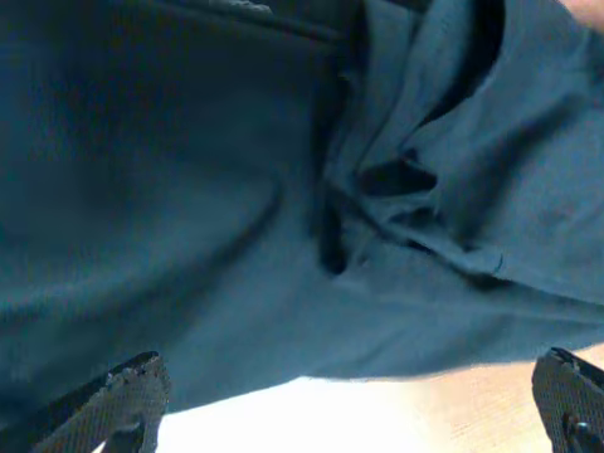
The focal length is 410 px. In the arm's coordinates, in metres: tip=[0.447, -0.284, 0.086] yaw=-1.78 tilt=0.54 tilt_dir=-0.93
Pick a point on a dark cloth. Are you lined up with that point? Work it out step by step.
Dark cloth: at (413, 200)
Where the gripper would land: (284, 302)
Offset right in the picture ≈ 0.052 m
Offset up in the picture ≈ 0.041 m
Picture right, in the arm's axes = (cos(yaw), sin(yaw)) = (cos(-1.78), sin(-1.78)) = (-0.208, -0.978)
Picture up, in the arm's axes = (-sin(yaw), cos(yaw)) = (0.978, -0.208)
Move = offset right × picture right + offset up × picture up = 0.052 × (-0.208, -0.978) + 0.041 × (0.978, -0.208) = (0.029, -0.059) m
New position = tip + move = (0.447, -0.284) + (0.029, -0.059) = (0.476, -0.343) m
Distance to move = √(0.029² + (-0.059)²) = 0.066 m
Lined up (within 0.02 m)? 0.066 ≥ 0.02, so no
